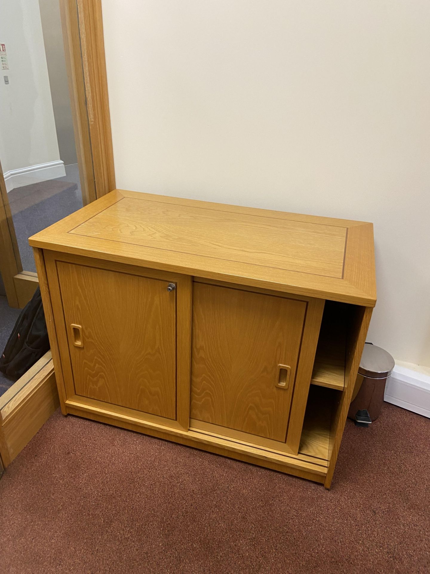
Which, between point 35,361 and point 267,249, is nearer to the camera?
point 267,249

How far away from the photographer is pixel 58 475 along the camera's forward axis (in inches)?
49.9

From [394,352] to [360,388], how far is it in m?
0.27

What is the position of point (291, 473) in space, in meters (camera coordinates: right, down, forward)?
(0.25, 0.60, 1.29)

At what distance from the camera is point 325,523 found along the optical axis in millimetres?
1172

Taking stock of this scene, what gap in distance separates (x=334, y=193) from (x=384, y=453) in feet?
3.00

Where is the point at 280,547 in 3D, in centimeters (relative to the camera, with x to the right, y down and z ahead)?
(18, 72, 111)

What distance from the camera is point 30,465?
51.0 inches

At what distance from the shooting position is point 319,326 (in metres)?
1.05

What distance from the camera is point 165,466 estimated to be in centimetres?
131

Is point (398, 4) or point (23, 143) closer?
point (398, 4)

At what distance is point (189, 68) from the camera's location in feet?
4.47

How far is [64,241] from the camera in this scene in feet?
3.73

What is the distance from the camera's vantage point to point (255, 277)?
3.29 feet

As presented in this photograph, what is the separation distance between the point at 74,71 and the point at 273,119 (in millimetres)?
708

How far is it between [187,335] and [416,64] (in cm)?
104

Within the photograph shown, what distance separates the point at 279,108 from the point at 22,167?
88 cm

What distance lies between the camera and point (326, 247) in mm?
1183

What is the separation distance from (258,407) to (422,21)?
1.21 m

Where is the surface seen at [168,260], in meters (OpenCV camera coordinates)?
(-0.12, -0.07, 1.06)
